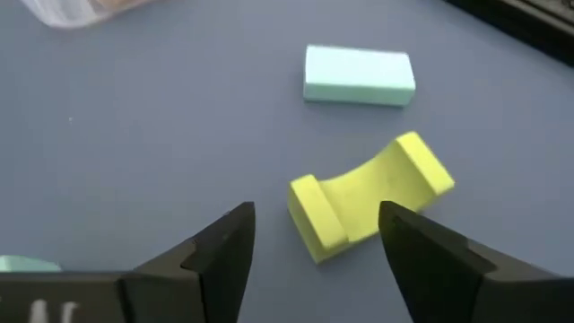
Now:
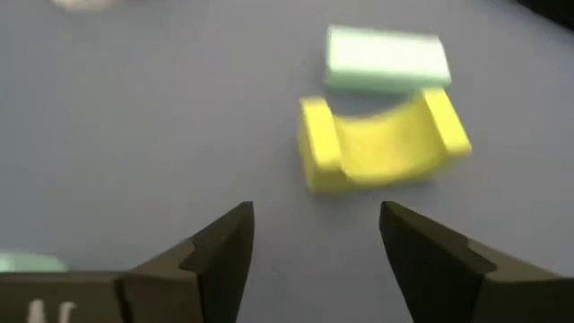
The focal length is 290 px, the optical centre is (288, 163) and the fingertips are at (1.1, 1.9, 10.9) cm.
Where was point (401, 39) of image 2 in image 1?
[370, 51]
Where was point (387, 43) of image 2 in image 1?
[359, 57]
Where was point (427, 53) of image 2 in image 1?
[395, 66]
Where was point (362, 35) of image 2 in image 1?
[336, 47]
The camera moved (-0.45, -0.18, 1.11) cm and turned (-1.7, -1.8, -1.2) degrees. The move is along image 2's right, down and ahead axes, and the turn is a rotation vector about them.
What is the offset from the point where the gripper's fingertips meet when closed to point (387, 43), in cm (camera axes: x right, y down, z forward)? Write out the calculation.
In image 1: (359, 57)
Lens distortion: small
With the camera's turn undone = (359, 57) rotated by (1.7, 1.8, 1.2) degrees = (372, 48)
Shift in x = 372 - 387 = -15 px
Pixels from centre = 372 - 288 = 84 px
Depth = (focal length * move right - pixels from centre * move ahead) / shift = (290 * (-0.45) - 84 * 1.11) / (-15) = (-130.5 - 93.24) / (-15) = -223.74 / (-15) = 14.9 cm
Right of the camera = (x - centre x) * depth / focal length = (387 - 288) * 14.9 / 290 = 5.1 cm
Down from the camera = (y - centre y) * depth / focal length = (43 - 163) * 14.9 / 290 = -6.2 cm
Offset = (right, down, depth) - fingertips = (5.1, -6.2, 14.9) - (1.1, 1.9, 10.9) = (4.0, -8.1, 4.0) cm
Would the fingertips close on that exact spot? no
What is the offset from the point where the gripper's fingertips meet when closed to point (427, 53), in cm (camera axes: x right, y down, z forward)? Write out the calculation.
In image 1: (395, 66)
Lens distortion: small
With the camera's turn undone = (395, 66) rotated by (1.7, 1.8, 1.2) degrees = (409, 57)
Shift in x = 409 - 427 = -18 px
Pixels from centre = 409 - 288 = 121 px
Depth = (focal length * move right - pixels from centre * move ahead) / shift = (290 * (-0.45) - 121 * 1.11) / (-18) = (-130.5 - 134.31) / (-18) = -264.81 / (-18) = 14.7 cm
Right of the camera = (x - centre x) * depth / focal length = (427 - 288) * 14.7 / 290 = 7.0 cm
Down from the camera = (y - centre y) * depth / focal length = (53 - 163) * 14.7 / 290 = -5.6 cm
Offset = (right, down, depth) - fingertips = (7.0, -5.6, 14.7) - (1.1, 1.9, 10.9) = (5.9, -7.5, 3.8) cm
Would the fingertips close on that exact spot? no
